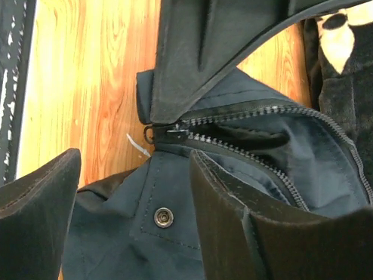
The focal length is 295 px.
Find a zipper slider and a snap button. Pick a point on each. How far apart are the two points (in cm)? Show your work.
Zipper slider: at (169, 131), depth ≈ 16.3 cm
Snap button: at (165, 218), depth ≈ 17.0 cm
Offset in the image plane ≈ 5.1 cm
Depth offset = 17.0 − 16.3 = 0.7 cm
Straight-line distance = √(offset in the image plane² + depth offset²) = √(5.1² + 0.7²) = 5.1 cm
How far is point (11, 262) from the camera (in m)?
0.07
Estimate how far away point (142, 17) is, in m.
0.33
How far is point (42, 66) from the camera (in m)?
0.26
